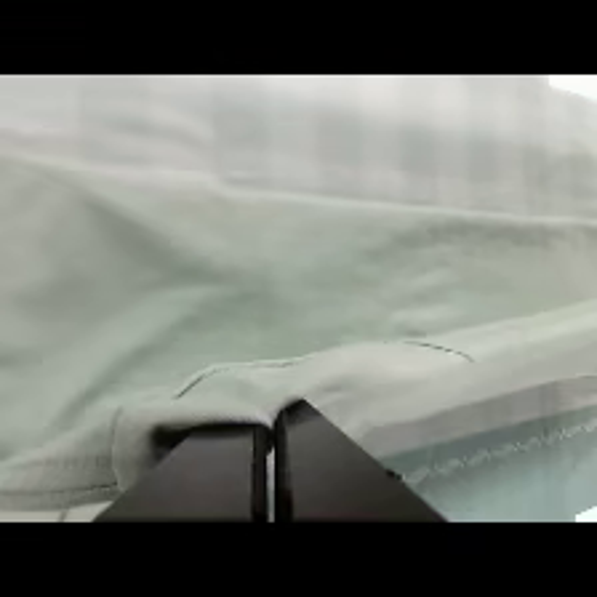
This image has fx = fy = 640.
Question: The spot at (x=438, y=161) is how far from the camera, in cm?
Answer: 48.1

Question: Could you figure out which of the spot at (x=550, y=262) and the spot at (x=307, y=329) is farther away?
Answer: spot at (x=550, y=262)

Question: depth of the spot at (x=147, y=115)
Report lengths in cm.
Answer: 34.1

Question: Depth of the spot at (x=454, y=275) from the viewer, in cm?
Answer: 48.2

